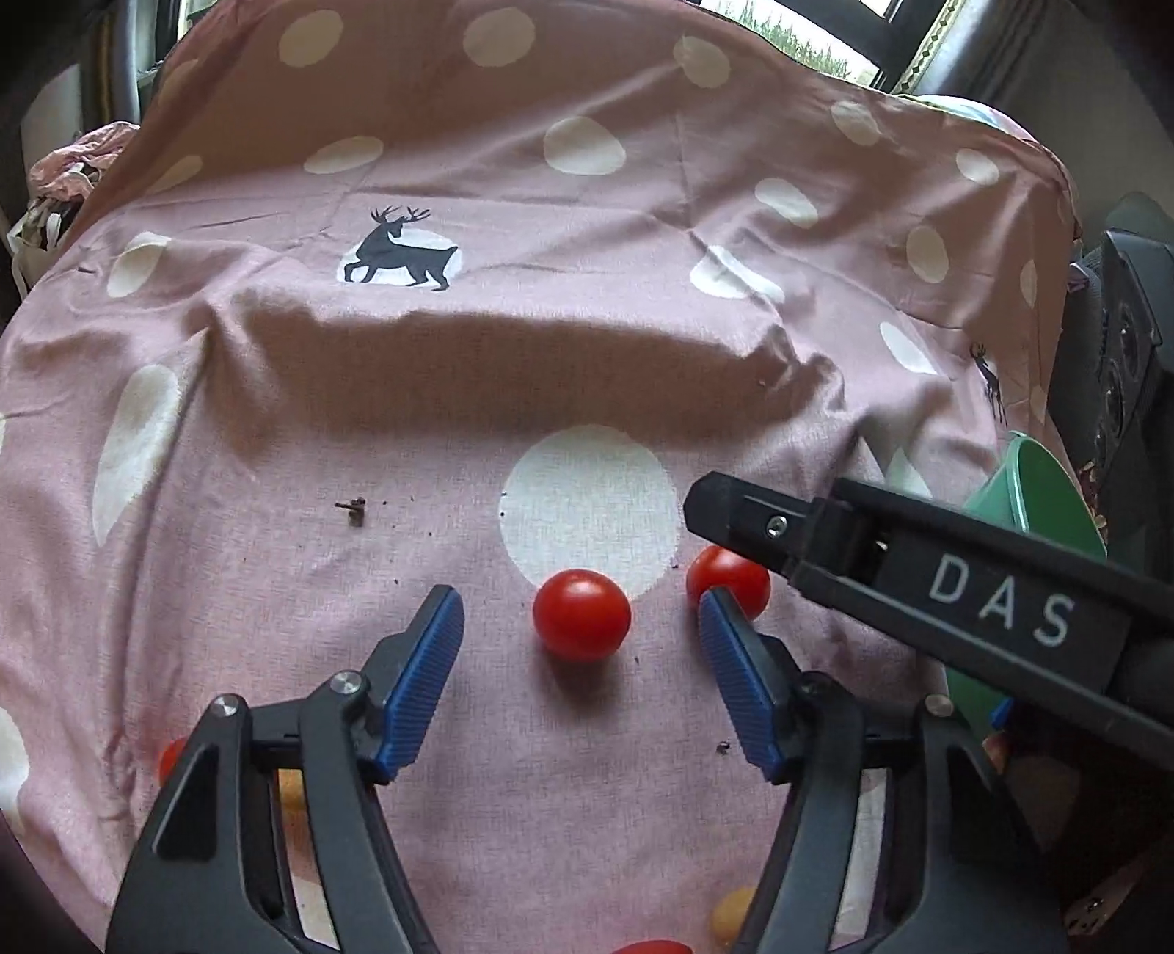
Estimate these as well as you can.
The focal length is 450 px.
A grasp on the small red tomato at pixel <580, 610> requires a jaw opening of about 2.7 cm.
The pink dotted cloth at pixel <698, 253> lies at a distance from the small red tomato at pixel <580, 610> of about 24.9 cm.
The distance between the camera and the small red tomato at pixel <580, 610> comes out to 11.9 cm.
